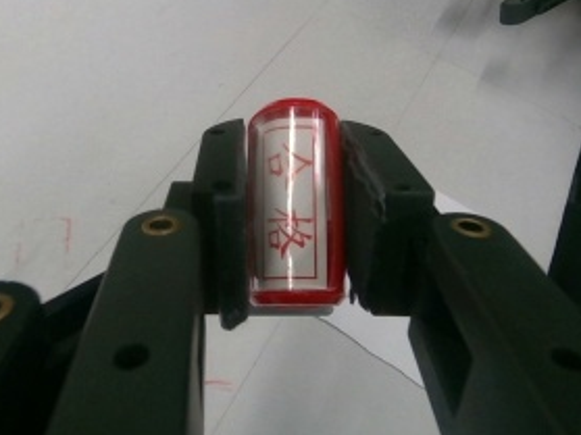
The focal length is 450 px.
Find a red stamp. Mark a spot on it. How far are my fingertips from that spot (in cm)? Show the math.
Where the fingertips would meet: pixel (280, 182), depth ≈ 10.8 cm
Red stamp: pixel (294, 205), depth ≈ 10.1 cm
Forward = object depth - fingertip depth = 10.1 - 10.8 = -0.7 cm
Right of the fingertips ≈ 0.3 cm
Down from the fingertips ≈ 0.5 cm
Total distance = sqrt(forward^2 + right^2 + down^2) = sqrt((-0.7)^2 + 0.3^2 + 0.5^2) = 0.9 cm
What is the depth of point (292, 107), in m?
0.106
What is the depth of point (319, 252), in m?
0.099
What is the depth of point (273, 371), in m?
0.201
